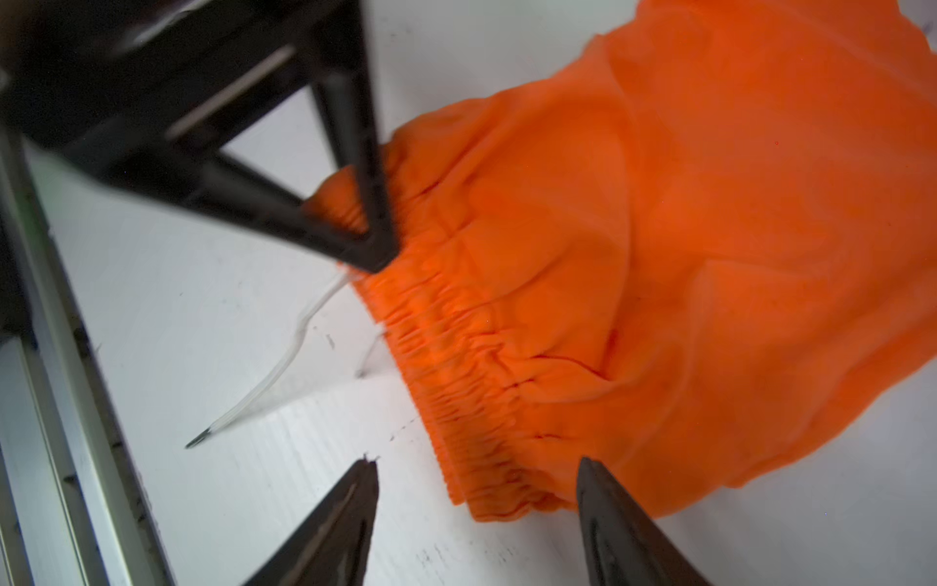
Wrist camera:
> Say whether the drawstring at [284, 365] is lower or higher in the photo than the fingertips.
Higher.
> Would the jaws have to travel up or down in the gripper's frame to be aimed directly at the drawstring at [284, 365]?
Down.
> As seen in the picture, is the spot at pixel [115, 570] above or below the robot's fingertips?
Below.
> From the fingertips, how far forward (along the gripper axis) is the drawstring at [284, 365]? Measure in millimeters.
96 mm.
